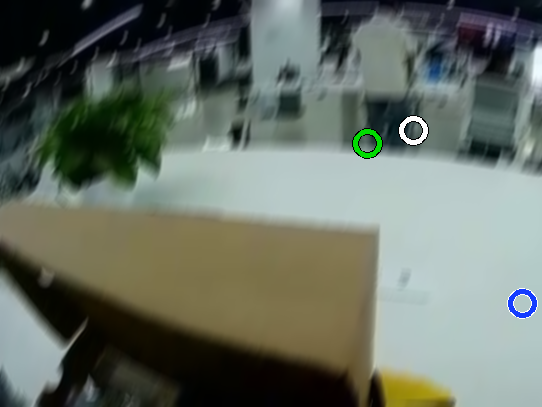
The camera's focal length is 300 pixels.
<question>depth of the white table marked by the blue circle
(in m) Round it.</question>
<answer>0.3</answer>
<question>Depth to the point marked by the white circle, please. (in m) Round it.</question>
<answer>2.8</answer>
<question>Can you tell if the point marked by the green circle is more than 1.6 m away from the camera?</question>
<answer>Yes.</answer>
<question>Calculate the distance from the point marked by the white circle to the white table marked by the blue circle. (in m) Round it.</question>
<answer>2.9</answer>
